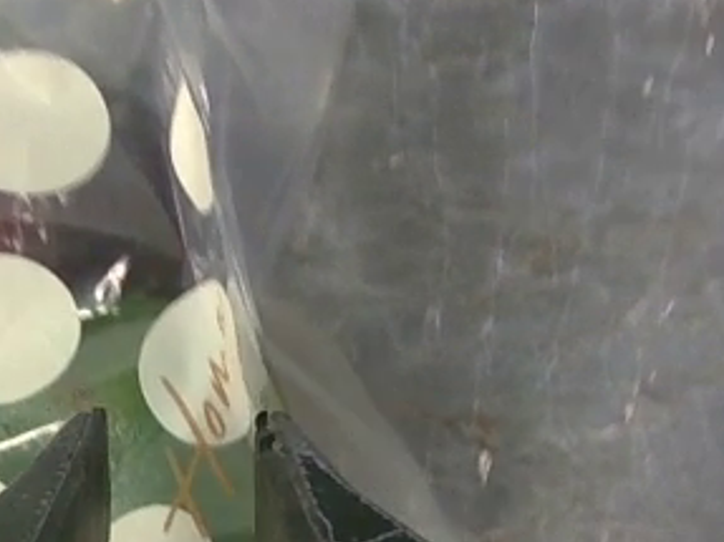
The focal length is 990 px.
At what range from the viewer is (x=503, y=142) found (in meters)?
0.237

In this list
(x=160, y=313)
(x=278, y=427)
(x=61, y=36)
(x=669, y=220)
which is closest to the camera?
(x=278, y=427)

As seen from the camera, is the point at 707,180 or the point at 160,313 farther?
the point at 707,180

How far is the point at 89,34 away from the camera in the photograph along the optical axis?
20.0 centimetres

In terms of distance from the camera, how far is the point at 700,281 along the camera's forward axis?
22.9 cm

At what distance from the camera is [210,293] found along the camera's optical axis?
6.89 inches

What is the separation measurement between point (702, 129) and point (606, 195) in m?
0.024

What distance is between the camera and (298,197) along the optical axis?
0.789 ft

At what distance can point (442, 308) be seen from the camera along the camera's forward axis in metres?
0.234

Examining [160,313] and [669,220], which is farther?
[669,220]

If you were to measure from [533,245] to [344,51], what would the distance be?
0.065 metres

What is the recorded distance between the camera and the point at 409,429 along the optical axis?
0.760 ft

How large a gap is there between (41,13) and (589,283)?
0.133 metres

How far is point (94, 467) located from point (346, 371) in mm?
118

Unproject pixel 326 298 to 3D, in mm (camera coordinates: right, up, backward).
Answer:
(-9, -7, -237)

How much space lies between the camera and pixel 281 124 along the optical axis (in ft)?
0.787

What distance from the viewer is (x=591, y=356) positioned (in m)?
0.230

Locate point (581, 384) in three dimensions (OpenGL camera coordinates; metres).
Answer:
(0.048, -0.025, -0.229)

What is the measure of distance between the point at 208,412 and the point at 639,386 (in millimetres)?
104

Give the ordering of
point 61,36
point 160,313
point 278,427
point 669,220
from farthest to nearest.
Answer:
point 669,220 > point 61,36 > point 160,313 > point 278,427

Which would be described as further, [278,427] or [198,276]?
[198,276]

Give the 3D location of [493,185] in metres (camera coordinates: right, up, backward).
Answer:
(0.029, 0.020, -0.236)

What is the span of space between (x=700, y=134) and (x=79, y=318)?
0.468ft
